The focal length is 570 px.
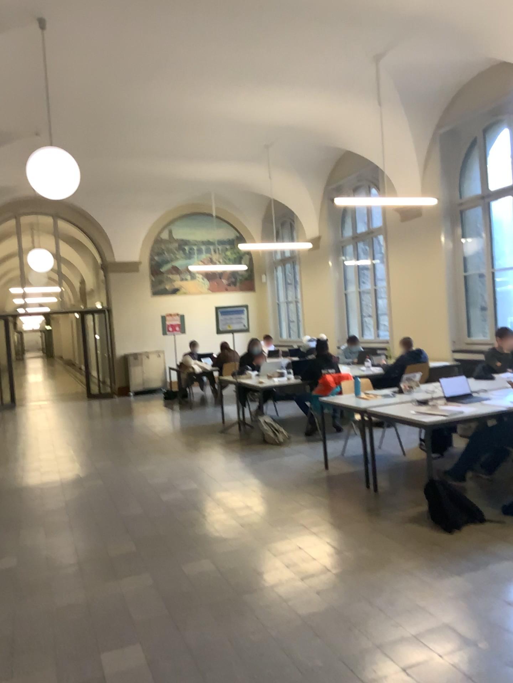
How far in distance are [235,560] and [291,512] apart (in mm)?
868

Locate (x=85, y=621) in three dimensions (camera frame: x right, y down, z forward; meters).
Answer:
(-0.90, 1.53, 3.00)

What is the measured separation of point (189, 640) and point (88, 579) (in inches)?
40.4

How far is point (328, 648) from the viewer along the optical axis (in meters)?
2.62

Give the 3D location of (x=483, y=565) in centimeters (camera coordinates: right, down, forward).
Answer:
(134, 136, 331)

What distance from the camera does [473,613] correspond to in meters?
2.81

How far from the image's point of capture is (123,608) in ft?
10.2

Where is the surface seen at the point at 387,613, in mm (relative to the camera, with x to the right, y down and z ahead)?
(671, 1423, 2877)

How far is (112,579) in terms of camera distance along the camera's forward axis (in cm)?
348

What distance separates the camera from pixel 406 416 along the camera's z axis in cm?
441

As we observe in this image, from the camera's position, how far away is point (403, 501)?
447 centimetres

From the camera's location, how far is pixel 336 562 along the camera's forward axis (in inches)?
137

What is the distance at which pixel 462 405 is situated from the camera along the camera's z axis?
4.52m

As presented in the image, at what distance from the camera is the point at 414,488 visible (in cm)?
478
